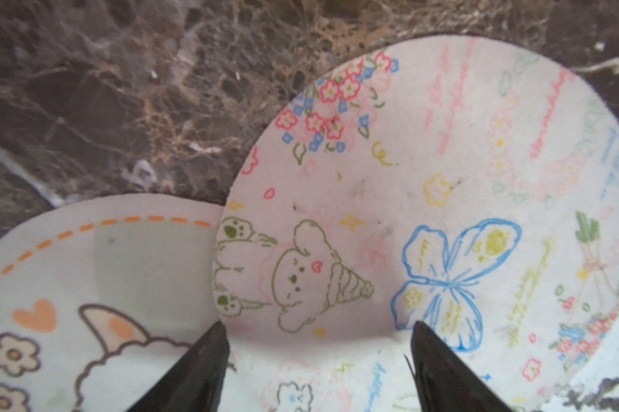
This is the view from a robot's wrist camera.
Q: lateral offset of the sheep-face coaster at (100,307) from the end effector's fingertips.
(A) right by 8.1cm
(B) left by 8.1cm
B
